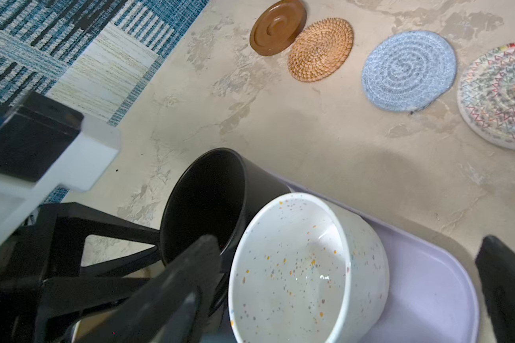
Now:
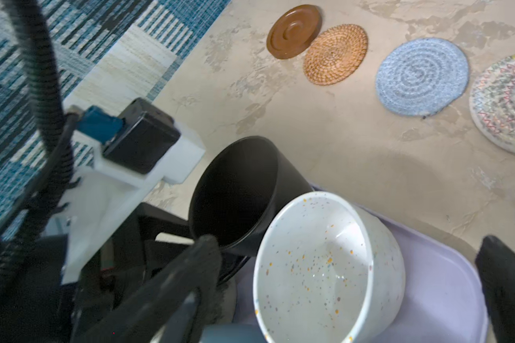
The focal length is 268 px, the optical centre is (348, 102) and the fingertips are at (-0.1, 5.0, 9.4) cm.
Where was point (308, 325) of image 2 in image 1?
[290, 331]
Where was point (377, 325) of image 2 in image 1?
[358, 327]
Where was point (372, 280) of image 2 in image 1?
[349, 282]
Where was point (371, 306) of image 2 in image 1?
[349, 308]
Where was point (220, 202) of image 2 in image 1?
[197, 208]
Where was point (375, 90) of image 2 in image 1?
[361, 86]
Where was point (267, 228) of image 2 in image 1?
[243, 234]
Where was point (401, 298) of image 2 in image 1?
[384, 299]
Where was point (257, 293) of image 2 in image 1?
[233, 303]
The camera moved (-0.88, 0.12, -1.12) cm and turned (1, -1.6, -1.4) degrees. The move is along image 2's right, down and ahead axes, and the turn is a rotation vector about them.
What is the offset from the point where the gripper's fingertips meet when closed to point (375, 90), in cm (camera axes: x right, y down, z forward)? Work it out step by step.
In image 1: (361, 86)
Lens distortion: small
With the camera's turn undone = (361, 86) rotated by (-1, 1.6, 1.4) degrees = (369, 91)
Parallax in x = 369 - 375 = -6 px, too small to triangulate
Estimated depth ≈ 34.2 cm
Right of the camera = (x - centre x) · depth / focal length = (375 - 348) · 34.2 / 268 = 3.4 cm
Down from the camera = (y - centre y) · depth / focal length = (90 - 102) · 34.2 / 268 = -1.5 cm
From the fingertips = (right, down, depth) - fingertips = (3.4, -1.5, 34.2) - (-0.1, 5.0, 9.4) = (3.5, -6.5, 24.8) cm
Between the fingers? no
